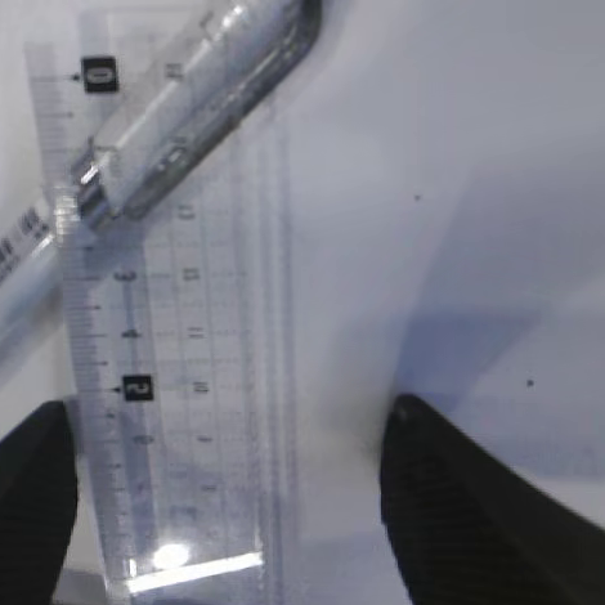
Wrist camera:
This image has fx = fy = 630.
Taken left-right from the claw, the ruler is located 0.8 centimeters to the left.
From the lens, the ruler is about 10.8 centimeters away.
